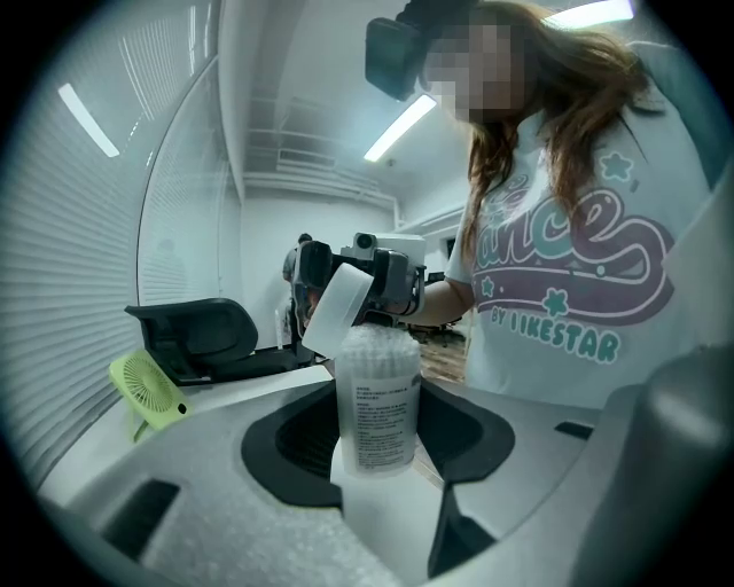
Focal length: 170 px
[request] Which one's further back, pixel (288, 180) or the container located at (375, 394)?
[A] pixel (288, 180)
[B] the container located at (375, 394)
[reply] [A]
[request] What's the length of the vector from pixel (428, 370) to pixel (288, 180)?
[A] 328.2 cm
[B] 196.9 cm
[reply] [A]
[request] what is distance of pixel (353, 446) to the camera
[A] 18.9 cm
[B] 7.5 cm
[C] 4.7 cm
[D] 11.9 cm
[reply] [B]
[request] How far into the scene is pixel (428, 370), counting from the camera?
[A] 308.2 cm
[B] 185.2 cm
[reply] [B]
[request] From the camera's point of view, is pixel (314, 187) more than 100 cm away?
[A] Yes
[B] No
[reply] [A]
